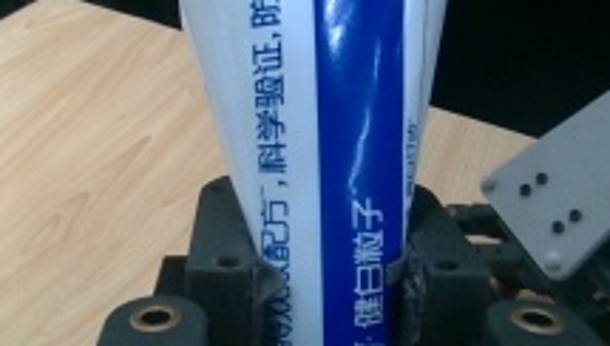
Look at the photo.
need distance the tube at (324, 109) to the spot at (143, 344)
Report lengths in inches. Return JSON.

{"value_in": 1.4}

need distance the spot at (404, 171) to the spot at (356, 293)
Report lengths in inches. Return JSON.

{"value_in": 0.7}

need distance the spot at (205, 163) to the spot at (78, 338)
Report lengths in inches. Return JSON.

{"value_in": 6.4}

